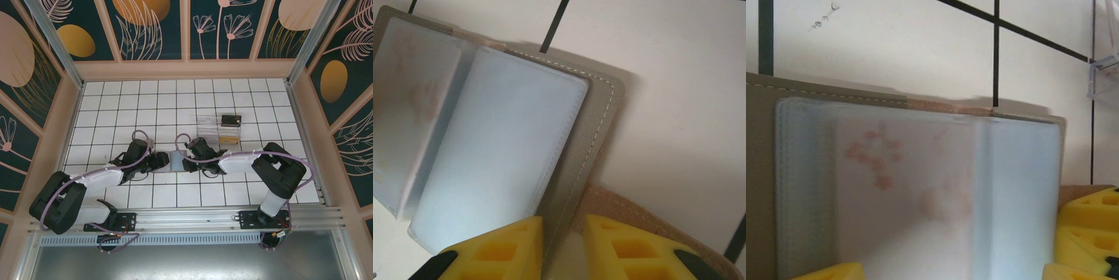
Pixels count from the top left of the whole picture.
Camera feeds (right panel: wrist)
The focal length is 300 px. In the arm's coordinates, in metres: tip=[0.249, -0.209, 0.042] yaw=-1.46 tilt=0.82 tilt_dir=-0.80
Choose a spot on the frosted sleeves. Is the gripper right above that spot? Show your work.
Frosted sleeves: pixel (1011, 211)
Going straight down, the gripper lands at: (915, 260)
Error right in the image ≈ 0.053 m
Error up in the image ≈ 0.013 m
Image right, in the arm's axes = (cos(yaw), sin(yaw)) = (cos(-1.46), sin(-1.46)) = (0.111, -0.994)
Image up, in the arm's axes = (-sin(yaw), cos(yaw)) = (0.994, 0.111)
Move = error right * image right + error up * image up = 0.053 * (0.111, -0.994) + 0.013 * (0.994, 0.111) = (0.019, -0.051) m
New position = tip + move = (0.249, -0.209) + (0.019, -0.051) = (0.268, -0.260) m
Length of the move = sqrt(0.019^2 + (-0.051)^2) = 0.054 m
Lined up (within 0.02 m)? 0.054 >= 0.02, so no
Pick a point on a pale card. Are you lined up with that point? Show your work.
Pale card: pixel (878, 158)
Going straight down, the gripper lands at: (915, 260)
Error right in the image ≈ -0.015 m
Error up in the image ≈ 0.037 m
Image right, in the arm's axes = (cos(yaw), sin(yaw)) = (cos(-1.46), sin(-1.46)) = (0.111, -0.994)
Image up, in the arm's axes = (-sin(yaw), cos(yaw)) = (0.994, 0.111)
Move = error right * image right + error up * image up = -0.015 * (0.111, -0.994) + 0.037 * (0.994, 0.111) = (0.035, 0.019) m
New position = tip + move = (0.249, -0.209) + (0.035, 0.019) = (0.284, -0.190) m
Length of the move = sqrt(0.035^2 + 0.019^2) = 0.040 m
Lined up (within 0.02 m)? 0.040 >= 0.02, so no
